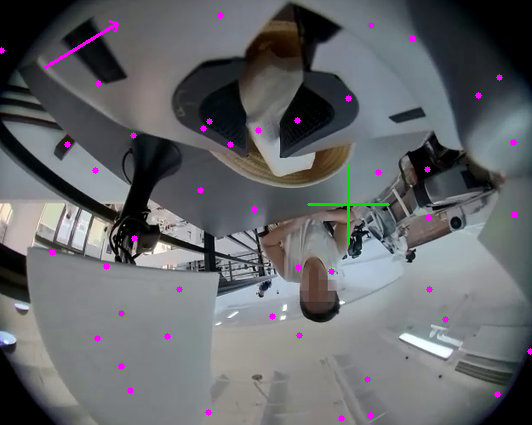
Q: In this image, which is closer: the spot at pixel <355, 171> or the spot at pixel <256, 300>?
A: It's the spot at pixel <355, 171>.
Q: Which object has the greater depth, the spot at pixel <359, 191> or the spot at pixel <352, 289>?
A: The farther one is the spot at pixel <352, 289>.
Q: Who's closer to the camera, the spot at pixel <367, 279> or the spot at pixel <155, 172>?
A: That would be the spot at pixel <155, 172>.
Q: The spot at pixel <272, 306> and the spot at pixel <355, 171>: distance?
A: Straight line: 469 cm.
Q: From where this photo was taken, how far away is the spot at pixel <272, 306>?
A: The depth is 372 cm.
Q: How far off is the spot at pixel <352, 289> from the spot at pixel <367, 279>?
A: It comes to 78 cm.
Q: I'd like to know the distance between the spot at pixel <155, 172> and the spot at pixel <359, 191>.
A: approx 63 cm
